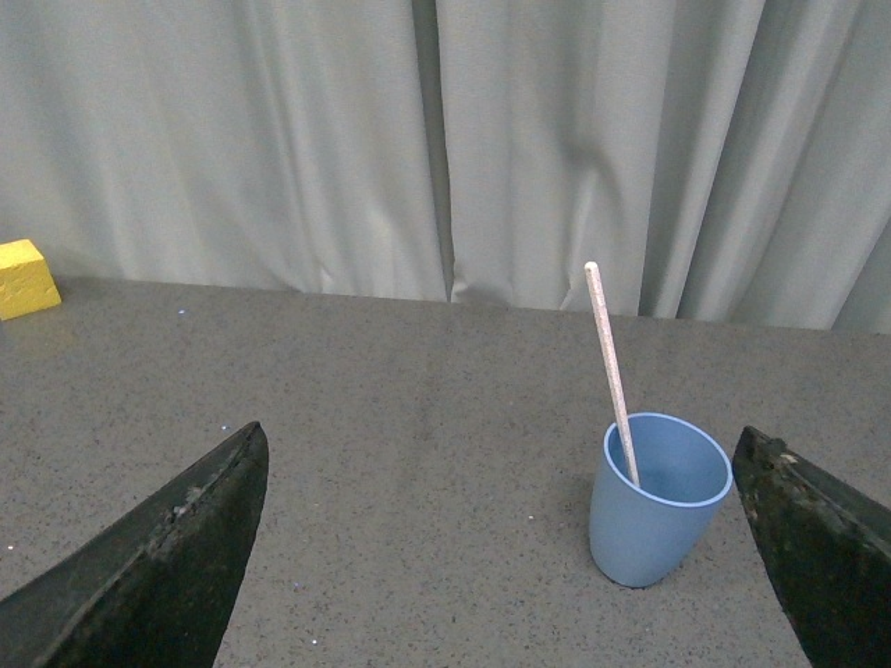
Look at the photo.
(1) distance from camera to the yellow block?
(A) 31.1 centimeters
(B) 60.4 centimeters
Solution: B
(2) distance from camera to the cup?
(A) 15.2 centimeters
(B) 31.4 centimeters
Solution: B
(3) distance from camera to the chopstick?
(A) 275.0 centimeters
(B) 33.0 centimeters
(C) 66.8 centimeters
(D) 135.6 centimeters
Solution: B
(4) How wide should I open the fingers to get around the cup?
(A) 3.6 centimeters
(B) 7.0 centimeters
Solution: B
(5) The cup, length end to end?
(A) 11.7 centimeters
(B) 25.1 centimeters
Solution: A
